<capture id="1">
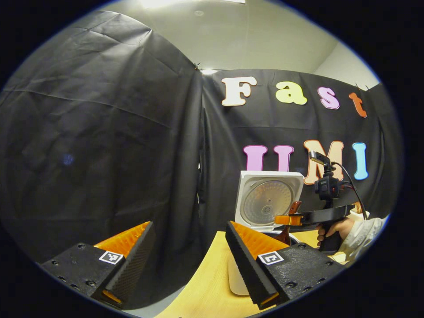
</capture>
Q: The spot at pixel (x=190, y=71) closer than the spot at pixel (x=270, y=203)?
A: No
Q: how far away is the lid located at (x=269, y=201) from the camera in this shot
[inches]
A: 17.3 inches.
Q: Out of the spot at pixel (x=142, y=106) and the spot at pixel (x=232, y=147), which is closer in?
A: Should be the spot at pixel (x=142, y=106).
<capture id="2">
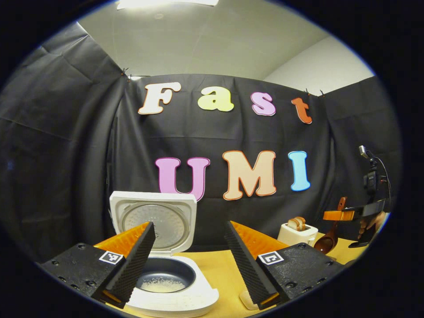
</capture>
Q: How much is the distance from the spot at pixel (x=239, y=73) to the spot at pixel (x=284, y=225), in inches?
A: They're about 82.8 inches apart.
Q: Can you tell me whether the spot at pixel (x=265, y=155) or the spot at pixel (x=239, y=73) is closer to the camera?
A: The spot at pixel (x=265, y=155) is nearer.
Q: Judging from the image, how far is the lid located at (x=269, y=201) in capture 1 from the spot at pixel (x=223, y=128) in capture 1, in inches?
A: approx 25.3 inches
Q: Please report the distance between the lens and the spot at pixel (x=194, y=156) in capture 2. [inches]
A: 30.1 inches, roughly.
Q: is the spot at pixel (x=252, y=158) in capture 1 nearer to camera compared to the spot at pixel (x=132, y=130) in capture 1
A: No
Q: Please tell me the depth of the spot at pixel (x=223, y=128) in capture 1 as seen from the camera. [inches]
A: Approximately 36.5 inches.
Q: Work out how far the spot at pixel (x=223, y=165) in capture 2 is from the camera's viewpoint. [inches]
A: Maybe 29.6 inches.
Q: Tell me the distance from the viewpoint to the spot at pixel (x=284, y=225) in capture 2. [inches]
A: Roughly 22.5 inches from the viewpoint.
